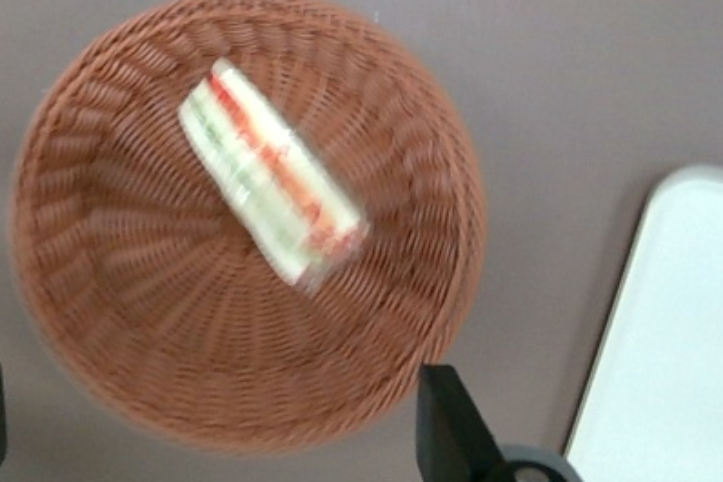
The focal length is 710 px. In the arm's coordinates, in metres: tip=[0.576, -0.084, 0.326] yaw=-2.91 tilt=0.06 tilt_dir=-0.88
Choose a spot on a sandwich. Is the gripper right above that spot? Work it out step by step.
Sandwich: at (273, 173)
Spot straight below the gripper: (255, 203)
Error right in the picture: about 0.010 m
Error up in the picture: about 0.015 m
Picture right, in the arm's axes = (cos(yaw), sin(yaw)) = (cos(-2.91), sin(-2.91)) = (-0.973, -0.230)
Picture up, in the arm's axes = (-sin(yaw), cos(yaw)) = (0.230, -0.973)
Move = error right * picture right + error up * picture up = 0.010 * (-0.973, -0.230) + 0.015 * (0.230, -0.973) = (-0.006, -0.017) m
Goal = tip + move = (0.576, -0.084) + (-0.006, -0.017) = (0.570, -0.101) m
Distance to move = sqrt((-0.006)^2 + (-0.017)^2) = 0.018 m
Lined up (within 0.02 m)? 0.018 < 0.02, so yes
